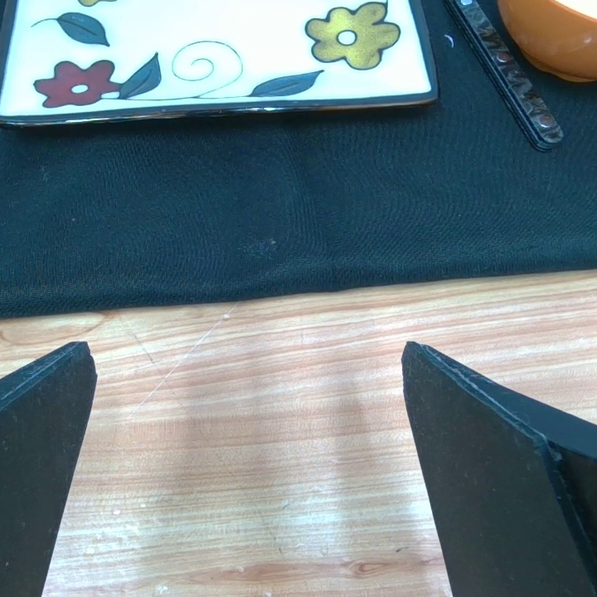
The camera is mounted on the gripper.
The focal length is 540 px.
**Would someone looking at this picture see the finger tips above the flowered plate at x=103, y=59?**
No.

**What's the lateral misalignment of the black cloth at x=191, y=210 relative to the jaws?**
For the black cloth at x=191, y=210: 2.5 cm to the left.

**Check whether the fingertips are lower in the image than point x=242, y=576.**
No.

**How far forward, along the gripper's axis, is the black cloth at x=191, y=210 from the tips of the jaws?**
9.8 cm or so.

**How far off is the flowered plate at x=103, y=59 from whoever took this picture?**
Its depth is about 27.3 cm.

